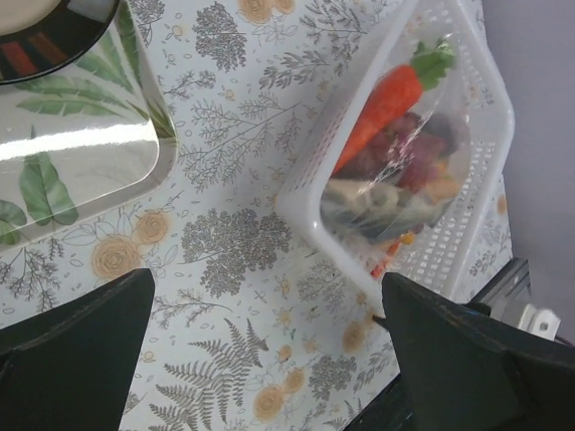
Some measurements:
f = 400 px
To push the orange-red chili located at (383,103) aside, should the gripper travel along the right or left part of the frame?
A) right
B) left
A
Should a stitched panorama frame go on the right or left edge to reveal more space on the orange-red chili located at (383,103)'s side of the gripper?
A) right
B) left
A
